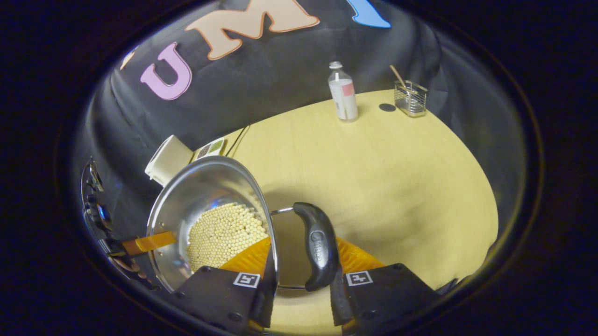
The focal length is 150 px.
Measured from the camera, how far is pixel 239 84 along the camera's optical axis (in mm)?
400

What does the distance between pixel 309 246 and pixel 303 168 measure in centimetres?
25.7

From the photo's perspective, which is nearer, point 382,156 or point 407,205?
point 407,205

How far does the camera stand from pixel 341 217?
24.1 centimetres

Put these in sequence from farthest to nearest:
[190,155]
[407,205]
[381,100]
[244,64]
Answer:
[190,155]
[381,100]
[244,64]
[407,205]

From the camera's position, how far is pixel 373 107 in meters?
0.39

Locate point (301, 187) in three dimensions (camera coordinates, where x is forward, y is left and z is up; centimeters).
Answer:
(30.8, -0.3, -3.8)

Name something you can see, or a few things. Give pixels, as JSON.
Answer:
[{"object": "wire basket", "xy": [410, 98]}, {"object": "clear bottle", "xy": [343, 92]}]

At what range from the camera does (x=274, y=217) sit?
279 millimetres

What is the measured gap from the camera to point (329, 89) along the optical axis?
0.45m

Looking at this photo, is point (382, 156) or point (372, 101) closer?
point (382, 156)

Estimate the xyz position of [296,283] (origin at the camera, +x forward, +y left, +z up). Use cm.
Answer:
(18.5, 0.6, -21.5)

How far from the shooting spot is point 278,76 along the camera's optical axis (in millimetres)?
392

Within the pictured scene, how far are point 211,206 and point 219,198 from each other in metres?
0.03

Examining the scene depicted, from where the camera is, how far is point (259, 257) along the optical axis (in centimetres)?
9.1

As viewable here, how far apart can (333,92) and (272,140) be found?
24.1 centimetres

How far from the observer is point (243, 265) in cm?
7.7

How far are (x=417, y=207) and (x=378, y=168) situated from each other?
0.12 metres
